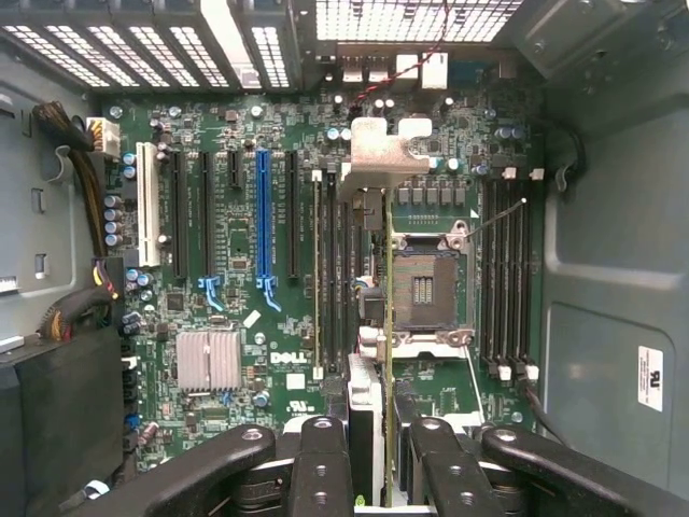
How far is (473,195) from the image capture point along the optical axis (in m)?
0.313

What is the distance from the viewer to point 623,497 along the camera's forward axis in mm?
78

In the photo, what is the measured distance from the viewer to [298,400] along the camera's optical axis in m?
0.317

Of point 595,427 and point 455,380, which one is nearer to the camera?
point 595,427

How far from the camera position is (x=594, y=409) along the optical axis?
0.260 metres

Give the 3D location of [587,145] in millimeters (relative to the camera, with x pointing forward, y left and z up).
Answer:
(269, -156, 76)

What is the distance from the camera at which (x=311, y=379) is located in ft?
1.038

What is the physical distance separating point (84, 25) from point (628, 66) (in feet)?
0.922

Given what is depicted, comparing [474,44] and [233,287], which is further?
[233,287]

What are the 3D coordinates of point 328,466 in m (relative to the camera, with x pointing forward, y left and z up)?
(0.086, 0.003, -0.041)

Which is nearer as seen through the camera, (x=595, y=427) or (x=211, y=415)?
(x=595, y=427)

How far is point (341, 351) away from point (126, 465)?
176 millimetres

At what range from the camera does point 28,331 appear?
0.236m

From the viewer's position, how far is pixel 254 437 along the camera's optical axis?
9.9 cm

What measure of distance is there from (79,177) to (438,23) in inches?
9.87

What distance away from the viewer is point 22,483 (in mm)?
199

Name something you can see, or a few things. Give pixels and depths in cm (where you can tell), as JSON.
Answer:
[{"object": "gpu", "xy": [379, 161]}, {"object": "CPU socket", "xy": [424, 287], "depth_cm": 31.4}]

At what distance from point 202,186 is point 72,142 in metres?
0.081
